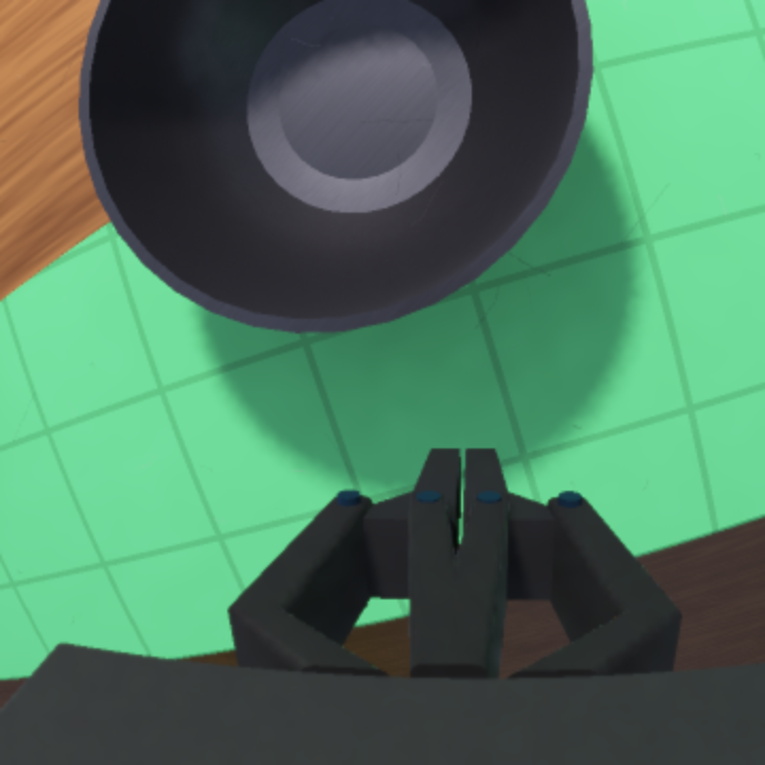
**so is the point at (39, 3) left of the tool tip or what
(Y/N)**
Y

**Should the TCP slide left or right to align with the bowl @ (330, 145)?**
For the bowl @ (330, 145), it's left.

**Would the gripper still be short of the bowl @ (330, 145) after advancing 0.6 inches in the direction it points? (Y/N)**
Y

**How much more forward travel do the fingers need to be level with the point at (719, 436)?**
The point at (719, 436): 3.2 centimeters.

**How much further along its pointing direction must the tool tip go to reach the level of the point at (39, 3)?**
4.2 centimeters ahead.

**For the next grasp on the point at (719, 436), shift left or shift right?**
Pretty sure it's right.

